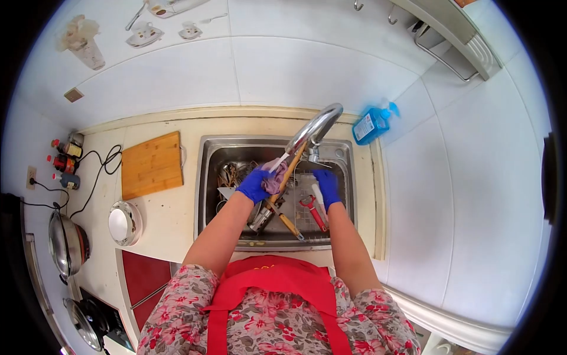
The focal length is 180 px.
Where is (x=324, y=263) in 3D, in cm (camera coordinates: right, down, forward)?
(15.7, 28.8, 56.8)

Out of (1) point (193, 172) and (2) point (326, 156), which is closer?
(1) point (193, 172)

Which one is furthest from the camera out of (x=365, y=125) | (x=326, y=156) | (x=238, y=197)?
(x=326, y=156)

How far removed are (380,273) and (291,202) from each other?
519 millimetres

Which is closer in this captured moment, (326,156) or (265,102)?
(265,102)

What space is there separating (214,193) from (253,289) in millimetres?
553

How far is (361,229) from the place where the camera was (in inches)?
25.98

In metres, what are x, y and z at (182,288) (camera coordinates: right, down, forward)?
(-0.154, 0.174, 0.223)

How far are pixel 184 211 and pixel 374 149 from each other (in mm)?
811

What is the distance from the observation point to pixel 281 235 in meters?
0.765

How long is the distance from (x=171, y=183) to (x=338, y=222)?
1.951 feet

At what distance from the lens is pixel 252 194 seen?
0.436 metres

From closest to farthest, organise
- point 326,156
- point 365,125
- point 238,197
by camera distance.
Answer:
point 238,197 → point 365,125 → point 326,156

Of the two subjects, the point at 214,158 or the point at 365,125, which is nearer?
the point at 365,125

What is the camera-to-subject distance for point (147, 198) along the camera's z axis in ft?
1.963

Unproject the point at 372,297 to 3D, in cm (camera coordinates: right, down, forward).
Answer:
(16.2, 20.5, 23.6)

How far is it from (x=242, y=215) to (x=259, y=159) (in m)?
0.466

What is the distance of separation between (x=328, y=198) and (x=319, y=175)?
0.089 metres

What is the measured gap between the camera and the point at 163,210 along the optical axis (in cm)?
59.7

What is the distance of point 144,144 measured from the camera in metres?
0.633

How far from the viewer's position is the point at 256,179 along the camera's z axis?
452 mm

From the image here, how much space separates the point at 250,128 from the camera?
0.693 meters

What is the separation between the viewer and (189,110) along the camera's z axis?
0.609 metres
